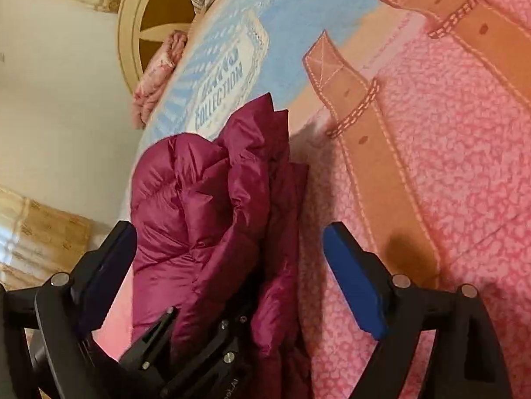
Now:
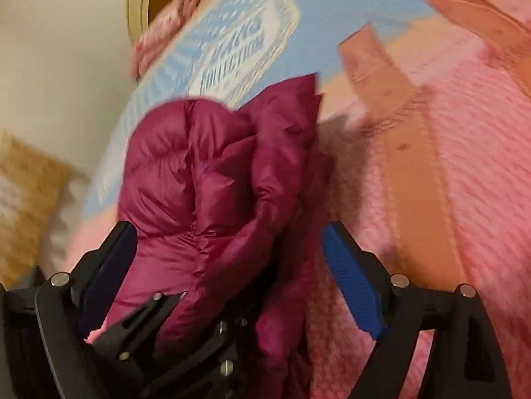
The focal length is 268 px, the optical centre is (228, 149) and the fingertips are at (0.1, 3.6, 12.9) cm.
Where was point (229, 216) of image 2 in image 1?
[214, 228]
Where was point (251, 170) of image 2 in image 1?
[227, 186]
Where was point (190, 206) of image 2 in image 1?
[185, 227]
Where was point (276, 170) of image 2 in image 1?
[243, 181]
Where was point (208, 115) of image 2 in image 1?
[187, 147]
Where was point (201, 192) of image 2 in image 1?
[188, 212]
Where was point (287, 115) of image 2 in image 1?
[249, 134]
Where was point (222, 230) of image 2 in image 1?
[210, 240]
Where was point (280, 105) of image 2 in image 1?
[243, 127]
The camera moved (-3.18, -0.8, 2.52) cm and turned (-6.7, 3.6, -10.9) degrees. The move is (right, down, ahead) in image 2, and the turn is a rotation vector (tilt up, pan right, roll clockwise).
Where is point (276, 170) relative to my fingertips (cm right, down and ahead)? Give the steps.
Same point in image 1: (243, 181)
Lens distortion: small
Without the rotation = (243, 181) rotated by (6.7, -3.6, 10.9) degrees = (223, 150)
Disparity in x = 223 − 276 = -53 px
Pixels from centre = 223 − 228 = -5 px
Depth = (focal length × move right − pixels from centre × move ahead) / disparity = (268 × (-3.18) − (-5) × 2.52) / (-53) = (-852.24 − (-12.6)) / (-53) = -839.64 / (-53) = 15.8 cm
Right of the camera = (x − centre x) × depth / focal length = (276 − 228) × 15.8 / 268 = 2.8 cm
Down from the camera = (y − centre y) × depth / focal length = (170 − 149) × 15.8 / 268 = 1.2 cm
From the fingertips = (right, down, depth) − fingertips = (2.8, 1.2, 15.8) − (0.1, 3.6, 12.9) = (2.7, -2.4, 2.9) cm
Would closing now pinch that exact spot? no
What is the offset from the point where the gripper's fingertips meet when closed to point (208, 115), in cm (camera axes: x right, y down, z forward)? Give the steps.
Same point in image 1: (187, 147)
Lens distortion: small
Without the rotation = (187, 147) rotated by (6.7, -3.6, 10.9) degrees = (173, 106)
Disparity in x = 173 − 208 = -35 px
Pixels from centre = 173 − 228 = -55 px
Depth = (focal length × move right − pixels from centre × move ahead) / disparity = (268 × (-3.18) − (-55) × 2.52) / (-35) = (-852.24 − (-138.6)) / (-35) = -713.64 / (-35) = 20.4 cm
Right of the camera = (x − centre x) × depth / focal length = (208 − 228) × 20.4 / 268 = -1.5 cm
Down from the camera = (y − centre y) × depth / focal length = (115 − 149) × 20.4 / 268 = -2.6 cm
From the fingertips = (right, down, depth) − fingertips = (-1.5, -2.6, 20.4) − (0.1, 3.6, 12.9) = (-1.6, -6.2, 7.5) cm
Would closing now pinch that exact spot? no
